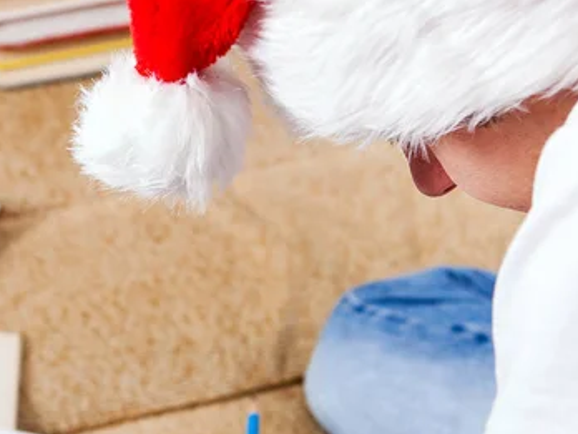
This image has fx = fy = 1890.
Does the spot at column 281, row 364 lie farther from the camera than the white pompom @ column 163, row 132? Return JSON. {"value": true}
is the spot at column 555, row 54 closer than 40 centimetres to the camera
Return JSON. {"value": false}
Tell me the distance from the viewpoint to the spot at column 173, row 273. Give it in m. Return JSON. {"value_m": 1.541}
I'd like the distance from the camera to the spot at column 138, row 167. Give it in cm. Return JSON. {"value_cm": 100.6}
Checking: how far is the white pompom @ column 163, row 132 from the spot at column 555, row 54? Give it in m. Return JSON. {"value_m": 0.210}
